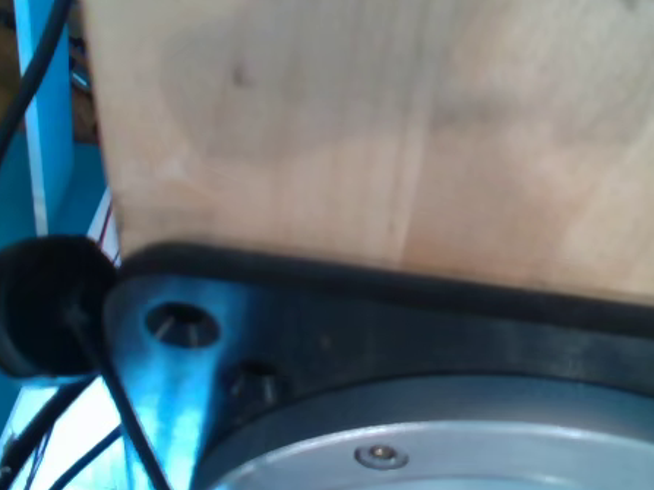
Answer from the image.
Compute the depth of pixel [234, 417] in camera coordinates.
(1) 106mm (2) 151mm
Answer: 2
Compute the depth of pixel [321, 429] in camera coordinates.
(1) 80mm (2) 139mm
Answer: 2
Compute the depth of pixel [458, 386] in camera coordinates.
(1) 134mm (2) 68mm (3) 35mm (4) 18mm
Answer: 1
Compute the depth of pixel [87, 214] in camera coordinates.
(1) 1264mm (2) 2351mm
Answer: 1
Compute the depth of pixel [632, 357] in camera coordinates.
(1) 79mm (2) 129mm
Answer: 2
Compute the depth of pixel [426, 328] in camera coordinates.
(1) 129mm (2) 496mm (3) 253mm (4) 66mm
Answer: 1
